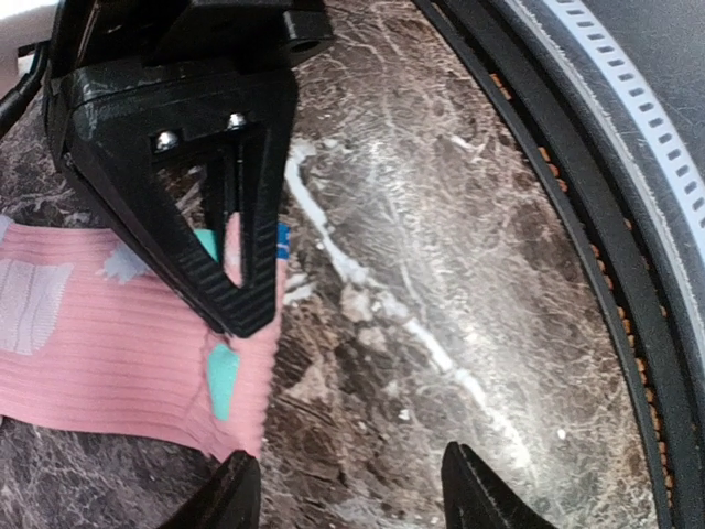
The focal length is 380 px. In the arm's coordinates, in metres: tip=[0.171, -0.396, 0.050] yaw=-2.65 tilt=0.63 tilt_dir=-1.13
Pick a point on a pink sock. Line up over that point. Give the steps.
Pink sock: at (122, 343)
Where the gripper would land: (347, 435)
Offset right in the image: about -0.084 m
Offset up in the image: about 0.031 m
Image right, in the arm's axes = (cos(yaw), sin(yaw)) = (cos(-2.65), sin(-2.65)) = (-0.882, -0.472)
Image up, in the arm's axes = (-sin(yaw), cos(yaw)) = (0.472, -0.882)
Move = offset right * image right + offset up * image up = -0.084 * (-0.882, -0.472) + 0.031 * (0.472, -0.882) = (0.089, 0.012) m
New position = tip + move = (0.171, -0.396) + (0.089, 0.012) = (0.260, -0.384) m
Distance to move = sqrt(0.089^2 + 0.012^2) = 0.090 m
Lined up already (within 0.02 m)? 0.090 >= 0.02, so no
